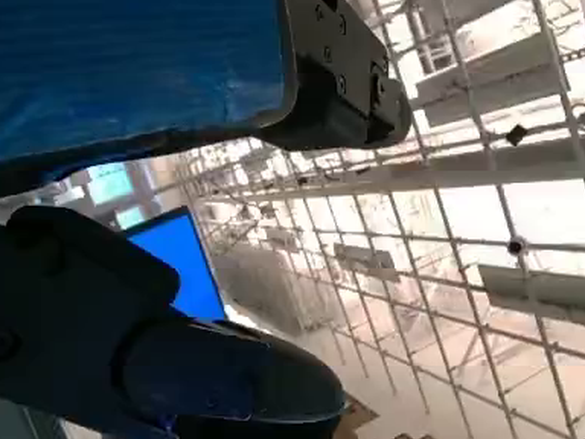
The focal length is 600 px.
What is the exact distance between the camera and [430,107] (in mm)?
3462

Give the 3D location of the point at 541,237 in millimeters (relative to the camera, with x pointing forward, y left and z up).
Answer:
(3086, -1293, -91)

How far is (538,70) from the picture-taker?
2.680 metres

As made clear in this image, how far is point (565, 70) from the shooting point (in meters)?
2.584

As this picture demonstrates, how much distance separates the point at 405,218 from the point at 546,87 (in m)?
1.682

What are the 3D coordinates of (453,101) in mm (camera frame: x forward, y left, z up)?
(3279, -883, 648)

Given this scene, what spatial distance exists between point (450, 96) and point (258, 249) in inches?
111.03

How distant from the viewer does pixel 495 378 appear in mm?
3655

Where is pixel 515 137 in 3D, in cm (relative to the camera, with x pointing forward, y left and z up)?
(287.0, -107.5, 39.3)

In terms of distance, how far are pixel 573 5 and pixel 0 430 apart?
2561mm

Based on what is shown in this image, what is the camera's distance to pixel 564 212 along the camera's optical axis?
114.18 inches

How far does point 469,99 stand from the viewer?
3.069 metres

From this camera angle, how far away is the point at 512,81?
284.0cm

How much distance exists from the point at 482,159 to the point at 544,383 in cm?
134.5

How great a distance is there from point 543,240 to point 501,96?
2.540ft

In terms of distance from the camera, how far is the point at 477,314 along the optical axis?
146.58 inches

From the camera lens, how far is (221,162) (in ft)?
17.732
